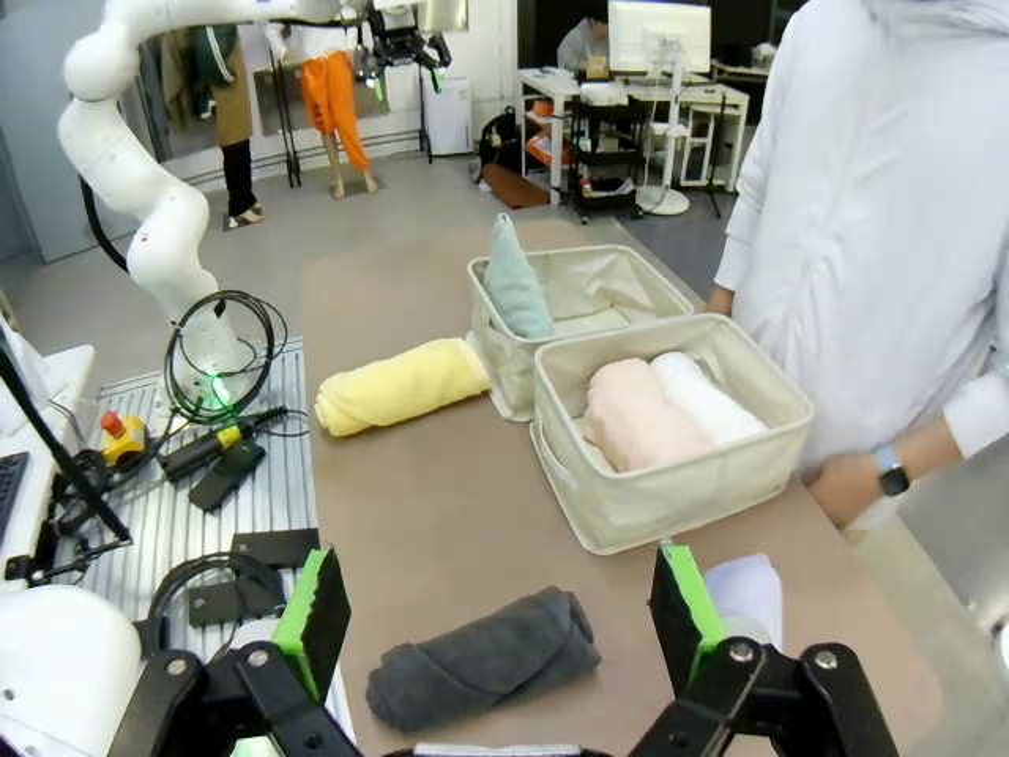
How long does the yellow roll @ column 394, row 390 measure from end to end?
22.9 cm

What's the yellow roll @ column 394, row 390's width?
8.2 cm

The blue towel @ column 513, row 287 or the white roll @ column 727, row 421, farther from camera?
The blue towel

